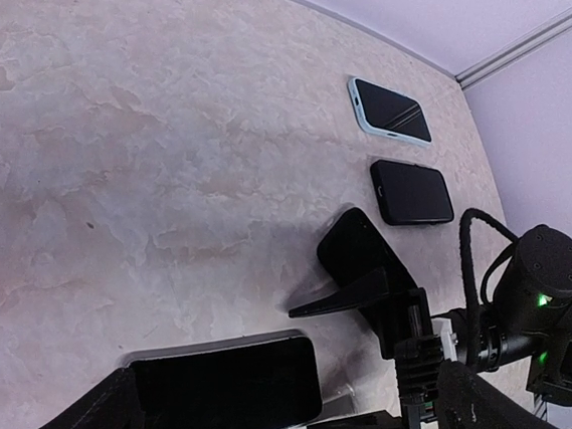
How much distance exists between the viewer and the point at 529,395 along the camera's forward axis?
0.51 metres

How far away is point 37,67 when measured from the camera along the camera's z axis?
8.30 inches

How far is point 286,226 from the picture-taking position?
30.1 centimetres

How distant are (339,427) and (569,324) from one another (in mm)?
187

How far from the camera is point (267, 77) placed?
344mm

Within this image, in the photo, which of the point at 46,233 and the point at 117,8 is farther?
the point at 117,8

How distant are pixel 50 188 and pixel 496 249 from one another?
0.62 m

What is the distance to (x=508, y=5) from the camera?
48.3 centimetres

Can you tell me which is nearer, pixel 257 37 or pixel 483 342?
pixel 483 342

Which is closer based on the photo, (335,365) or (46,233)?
(46,233)

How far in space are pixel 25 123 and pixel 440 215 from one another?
0.46 m

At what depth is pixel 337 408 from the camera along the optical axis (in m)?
0.27

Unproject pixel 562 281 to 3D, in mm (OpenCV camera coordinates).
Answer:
(185, 45, 184)

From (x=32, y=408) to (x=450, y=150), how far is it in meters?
0.61

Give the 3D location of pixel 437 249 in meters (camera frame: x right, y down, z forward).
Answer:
(0.194, 0.045, 0.426)

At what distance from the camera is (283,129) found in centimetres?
33.4

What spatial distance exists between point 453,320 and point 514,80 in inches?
26.18

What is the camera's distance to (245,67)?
330 mm

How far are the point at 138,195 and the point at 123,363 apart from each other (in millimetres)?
115

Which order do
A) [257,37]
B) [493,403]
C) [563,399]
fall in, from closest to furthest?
[493,403] < [563,399] < [257,37]

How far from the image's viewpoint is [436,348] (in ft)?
0.57

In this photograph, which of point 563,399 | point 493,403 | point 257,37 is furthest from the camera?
point 257,37

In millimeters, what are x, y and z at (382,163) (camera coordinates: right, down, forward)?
(109, -58, 387)
